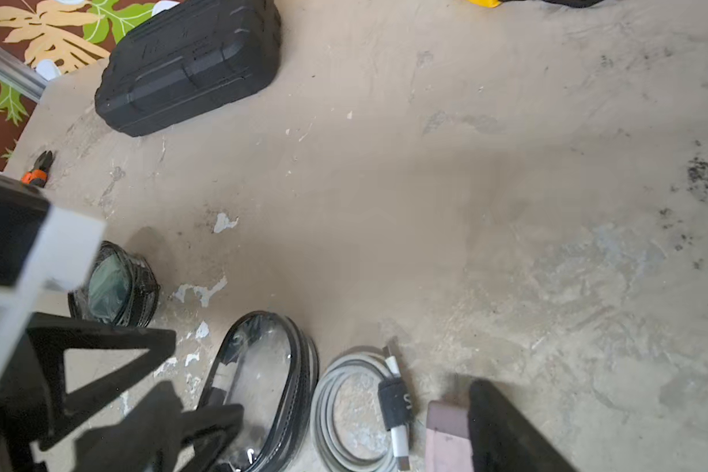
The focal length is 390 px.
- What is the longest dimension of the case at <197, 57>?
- I'd put the case at <197, 57> at 9.9in.
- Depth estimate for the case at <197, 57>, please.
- Approximately 16.8in.
